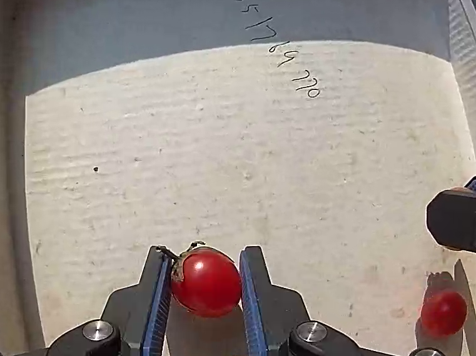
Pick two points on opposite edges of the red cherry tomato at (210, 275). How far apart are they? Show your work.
Physical size ≈ 2.0 cm
Edges: (195, 314), (220, 251)
Apparent size = sqrt((220 - 195)^2 + (314 - 251)^2) = 68 px
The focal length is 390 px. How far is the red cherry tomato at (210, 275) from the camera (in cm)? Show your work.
Distance from the camera = focal length * physical size / apparent size = 390 * 2.0 / 68 = 11.5 cm
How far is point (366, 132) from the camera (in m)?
0.14
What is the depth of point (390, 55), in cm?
15.2
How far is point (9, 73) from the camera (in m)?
0.14
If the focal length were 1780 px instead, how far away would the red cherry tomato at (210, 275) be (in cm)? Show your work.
Distance from the camera = focal length * physical size / apparent size = 1780 * 2.0 / 68 = 52.4 cm
